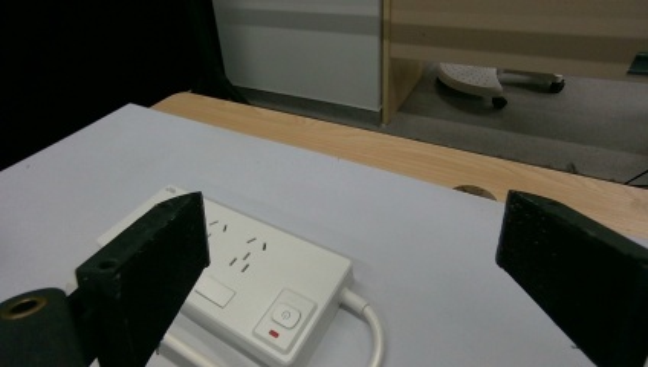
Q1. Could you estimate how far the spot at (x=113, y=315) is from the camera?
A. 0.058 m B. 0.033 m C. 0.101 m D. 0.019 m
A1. A.

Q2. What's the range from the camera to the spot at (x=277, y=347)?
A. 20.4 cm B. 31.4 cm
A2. A.

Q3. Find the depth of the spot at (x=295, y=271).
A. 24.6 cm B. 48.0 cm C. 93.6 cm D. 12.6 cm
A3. A.

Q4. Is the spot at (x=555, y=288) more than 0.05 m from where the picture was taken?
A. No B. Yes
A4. B.

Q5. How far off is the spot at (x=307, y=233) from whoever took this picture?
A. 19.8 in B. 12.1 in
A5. B.

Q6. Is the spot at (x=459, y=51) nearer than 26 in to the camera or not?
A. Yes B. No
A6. B.

